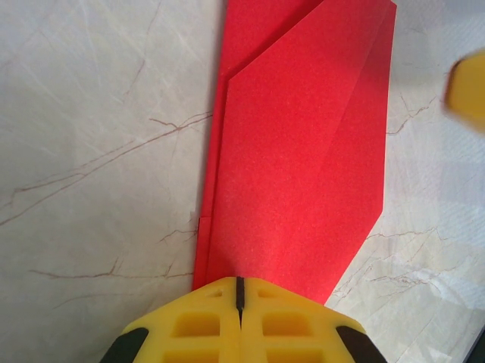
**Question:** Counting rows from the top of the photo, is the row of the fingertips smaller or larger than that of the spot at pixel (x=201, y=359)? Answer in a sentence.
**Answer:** The row number is smaller for the fingertips.

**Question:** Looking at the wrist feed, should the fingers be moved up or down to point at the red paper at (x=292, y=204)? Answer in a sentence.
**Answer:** The gripper should go up.

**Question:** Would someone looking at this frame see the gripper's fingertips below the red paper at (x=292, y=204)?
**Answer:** Yes.

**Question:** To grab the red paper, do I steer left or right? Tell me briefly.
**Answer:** Right!

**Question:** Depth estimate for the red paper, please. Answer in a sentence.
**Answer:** The camera is 10.3cm from the red paper.

